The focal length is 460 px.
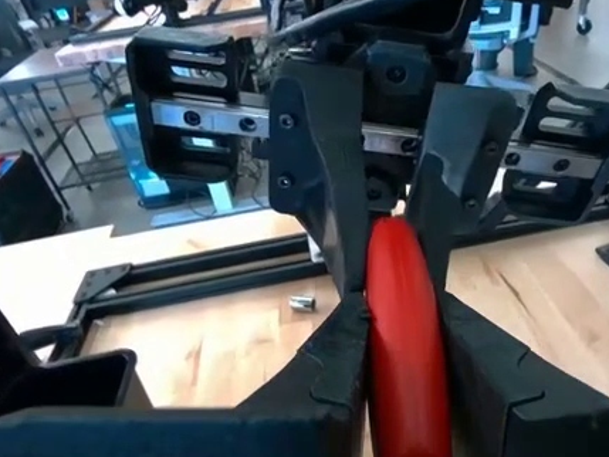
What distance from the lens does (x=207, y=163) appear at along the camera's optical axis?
19.7 cm

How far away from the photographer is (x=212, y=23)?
1832mm

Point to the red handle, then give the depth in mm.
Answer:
[402,388], 75 mm

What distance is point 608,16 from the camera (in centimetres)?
371.2

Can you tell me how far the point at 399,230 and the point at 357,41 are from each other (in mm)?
92

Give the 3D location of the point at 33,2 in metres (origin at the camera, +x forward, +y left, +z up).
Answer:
(3.895, 2.097, 1.772)

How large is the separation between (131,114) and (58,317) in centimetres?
178.7

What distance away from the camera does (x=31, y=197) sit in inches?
89.96

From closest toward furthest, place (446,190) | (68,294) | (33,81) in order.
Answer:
(446,190)
(68,294)
(33,81)

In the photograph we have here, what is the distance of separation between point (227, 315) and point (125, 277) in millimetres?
159

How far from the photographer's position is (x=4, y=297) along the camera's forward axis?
67.1 centimetres

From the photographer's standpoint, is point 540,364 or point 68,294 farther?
point 68,294

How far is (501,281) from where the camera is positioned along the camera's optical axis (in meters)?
0.518

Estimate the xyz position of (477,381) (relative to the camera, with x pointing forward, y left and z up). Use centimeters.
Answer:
(6.7, -2.6, -2.3)

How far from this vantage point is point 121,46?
1.791 meters

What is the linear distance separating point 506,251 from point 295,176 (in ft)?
1.543

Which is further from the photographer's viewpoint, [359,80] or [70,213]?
[70,213]

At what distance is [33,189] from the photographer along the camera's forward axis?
231.6cm
